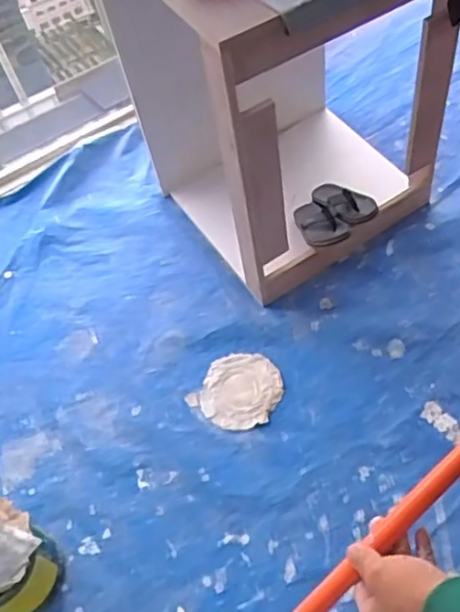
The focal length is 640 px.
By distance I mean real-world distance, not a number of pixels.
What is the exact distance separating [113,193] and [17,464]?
0.764 metres

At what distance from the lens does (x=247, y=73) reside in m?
1.045

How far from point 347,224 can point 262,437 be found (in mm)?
552

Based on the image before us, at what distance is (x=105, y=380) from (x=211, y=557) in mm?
472

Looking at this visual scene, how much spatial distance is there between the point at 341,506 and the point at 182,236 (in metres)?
0.817

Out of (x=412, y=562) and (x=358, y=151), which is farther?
(x=358, y=151)

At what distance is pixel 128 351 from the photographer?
1.604 metres

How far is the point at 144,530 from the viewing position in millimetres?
1381

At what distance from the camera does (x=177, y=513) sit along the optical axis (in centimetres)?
138.5

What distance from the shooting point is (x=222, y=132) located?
48.46 inches

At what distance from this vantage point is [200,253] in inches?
68.09

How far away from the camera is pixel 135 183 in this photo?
187.6cm

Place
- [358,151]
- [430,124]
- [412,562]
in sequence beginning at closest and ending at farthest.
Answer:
[412,562] → [430,124] → [358,151]

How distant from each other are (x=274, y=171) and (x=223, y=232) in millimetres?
501

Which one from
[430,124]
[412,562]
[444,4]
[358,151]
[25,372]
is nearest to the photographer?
[412,562]

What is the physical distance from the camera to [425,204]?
1706mm

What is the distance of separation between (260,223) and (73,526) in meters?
0.726

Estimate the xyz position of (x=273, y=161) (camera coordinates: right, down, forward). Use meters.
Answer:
(0.087, -0.288, 1.246)

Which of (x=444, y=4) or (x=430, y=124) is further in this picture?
(x=430, y=124)

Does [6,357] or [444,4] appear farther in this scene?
[6,357]

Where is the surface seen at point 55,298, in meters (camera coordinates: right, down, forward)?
(-0.441, -0.026, 1.709)

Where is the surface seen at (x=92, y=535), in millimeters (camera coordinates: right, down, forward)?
(-269, 455, 1389)

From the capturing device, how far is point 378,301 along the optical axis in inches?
62.36
